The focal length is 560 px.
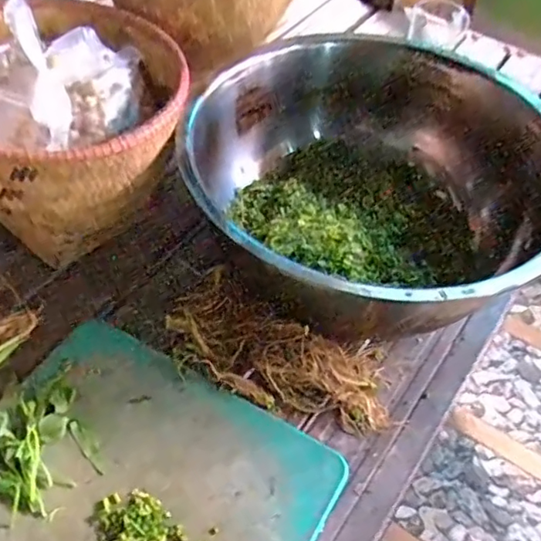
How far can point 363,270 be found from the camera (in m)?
0.582

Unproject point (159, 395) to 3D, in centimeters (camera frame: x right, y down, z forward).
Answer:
(-10.4, 11.7, 50.5)

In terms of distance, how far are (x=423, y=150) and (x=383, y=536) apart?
1.015 meters

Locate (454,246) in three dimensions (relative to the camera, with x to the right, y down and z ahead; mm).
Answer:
(201, -24, 637)

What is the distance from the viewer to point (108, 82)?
57.0 centimetres

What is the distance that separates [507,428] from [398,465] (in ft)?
4.110

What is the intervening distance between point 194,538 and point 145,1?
1.829 ft

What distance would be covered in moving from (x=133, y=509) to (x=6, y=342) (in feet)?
0.700

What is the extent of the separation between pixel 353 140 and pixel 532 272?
30.0 cm

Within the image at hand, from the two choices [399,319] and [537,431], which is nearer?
[399,319]

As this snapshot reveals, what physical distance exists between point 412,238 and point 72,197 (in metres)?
0.362

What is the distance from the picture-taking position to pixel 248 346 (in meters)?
0.538

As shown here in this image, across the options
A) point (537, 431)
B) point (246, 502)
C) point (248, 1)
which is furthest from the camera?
point (537, 431)

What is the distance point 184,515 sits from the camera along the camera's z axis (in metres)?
0.437

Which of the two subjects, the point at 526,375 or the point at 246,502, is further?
the point at 526,375

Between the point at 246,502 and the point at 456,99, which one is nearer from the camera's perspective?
the point at 246,502

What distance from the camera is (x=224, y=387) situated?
51.4 centimetres

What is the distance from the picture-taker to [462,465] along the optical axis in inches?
58.56

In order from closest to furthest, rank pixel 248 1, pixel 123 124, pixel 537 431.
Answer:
pixel 123 124
pixel 248 1
pixel 537 431

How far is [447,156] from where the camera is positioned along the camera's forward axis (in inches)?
26.22

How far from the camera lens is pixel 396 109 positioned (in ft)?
2.236

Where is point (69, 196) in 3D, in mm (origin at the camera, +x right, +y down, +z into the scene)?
(-181, -66, 497)

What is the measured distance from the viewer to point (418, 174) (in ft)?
2.199
